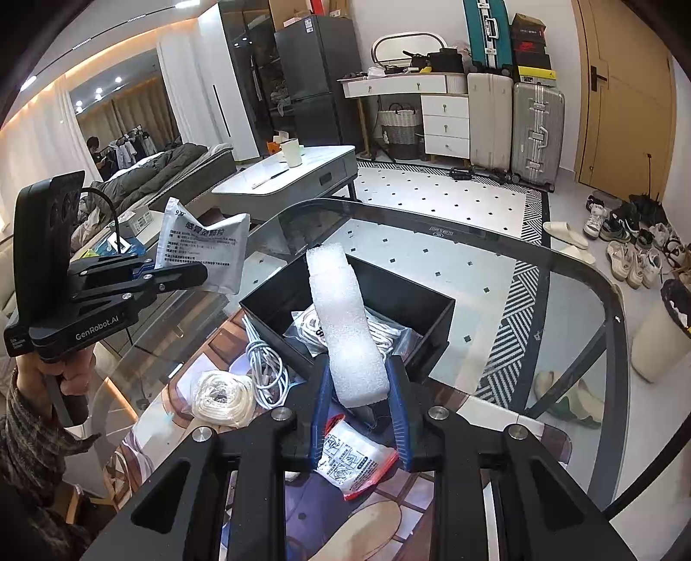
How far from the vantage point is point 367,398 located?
10.6 centimetres

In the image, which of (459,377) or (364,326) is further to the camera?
(459,377)

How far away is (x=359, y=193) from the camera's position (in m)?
1.558

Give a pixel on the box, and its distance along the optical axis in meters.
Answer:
[401,297], 0.258 meters

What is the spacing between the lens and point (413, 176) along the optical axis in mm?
1631

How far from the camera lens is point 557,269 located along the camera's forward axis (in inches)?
13.65

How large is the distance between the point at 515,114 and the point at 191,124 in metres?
3.487

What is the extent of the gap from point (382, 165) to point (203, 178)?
1345 millimetres

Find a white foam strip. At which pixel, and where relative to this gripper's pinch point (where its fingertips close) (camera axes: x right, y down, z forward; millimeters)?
[345,323], offset (-7, -25, -8)

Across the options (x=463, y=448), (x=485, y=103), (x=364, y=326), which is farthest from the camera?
(x=485, y=103)

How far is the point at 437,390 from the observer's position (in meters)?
0.237

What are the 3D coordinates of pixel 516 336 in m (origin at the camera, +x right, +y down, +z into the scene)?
(0.488, 0.115, 0.712)

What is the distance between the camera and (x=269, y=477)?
0.052 m

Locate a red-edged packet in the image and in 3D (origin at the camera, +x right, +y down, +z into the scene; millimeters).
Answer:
(354, 461), at (-4, 128, 181)

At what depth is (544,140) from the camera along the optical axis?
1100 mm

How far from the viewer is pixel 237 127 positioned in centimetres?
251.7

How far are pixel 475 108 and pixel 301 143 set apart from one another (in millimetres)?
1679

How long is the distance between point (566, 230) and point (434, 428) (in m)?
1.347

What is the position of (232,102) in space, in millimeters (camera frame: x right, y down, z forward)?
(-1505, -2338, 2233)

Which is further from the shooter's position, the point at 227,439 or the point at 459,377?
the point at 459,377
